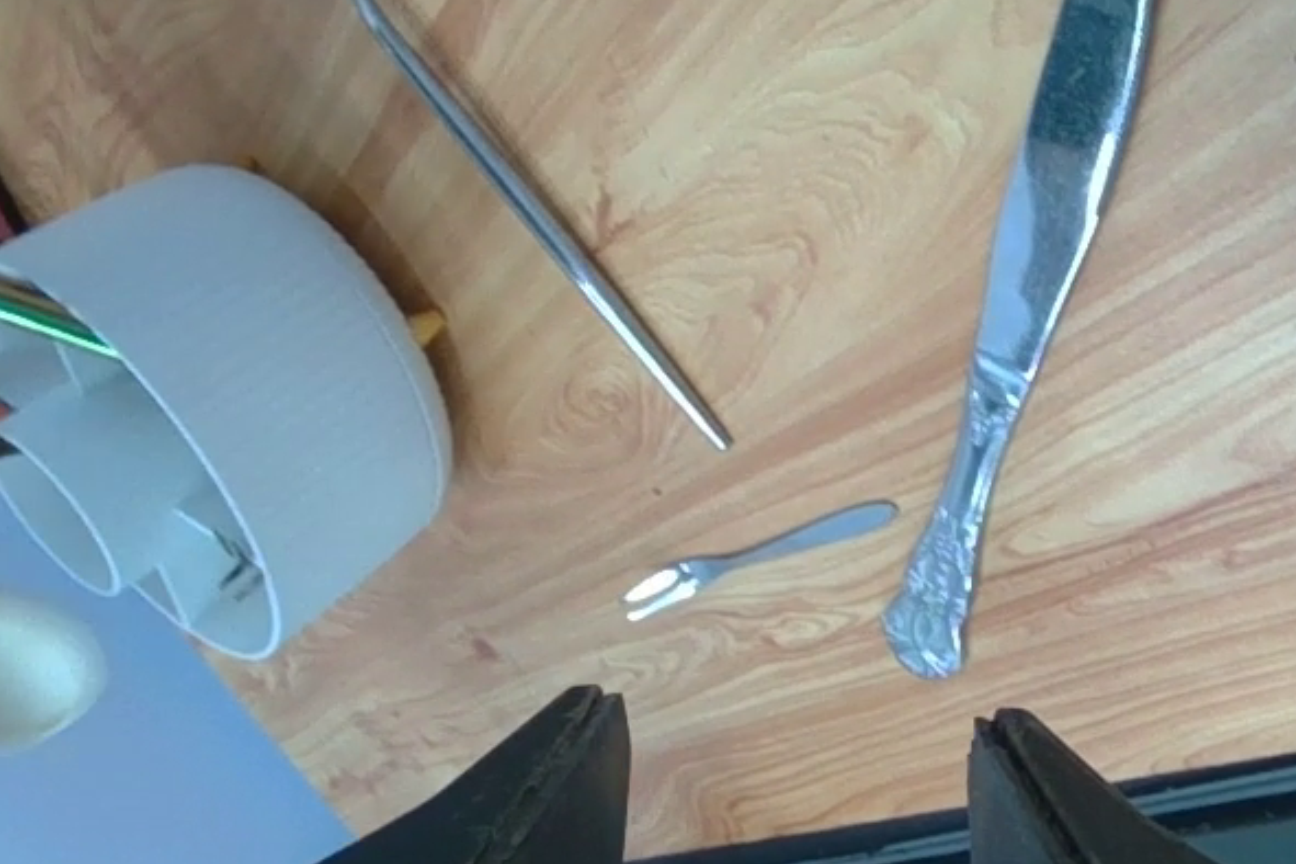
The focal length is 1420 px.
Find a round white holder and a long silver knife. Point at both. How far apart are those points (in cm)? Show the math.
Round white holder: at (226, 470), depth ≈ 40.1 cm
Long silver knife: at (1084, 101), depth ≈ 26.7 cm
Offset across the image ≈ 22.5 cm
Depth offset = 40.1 - 26.7 = 13.4 cm
Distance = √(offset across the image² + depth offset²) = √(22.5² + 13.4²) = 26.2 cm
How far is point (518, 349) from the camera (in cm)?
44.6
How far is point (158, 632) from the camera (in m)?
0.87
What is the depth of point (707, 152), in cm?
34.2
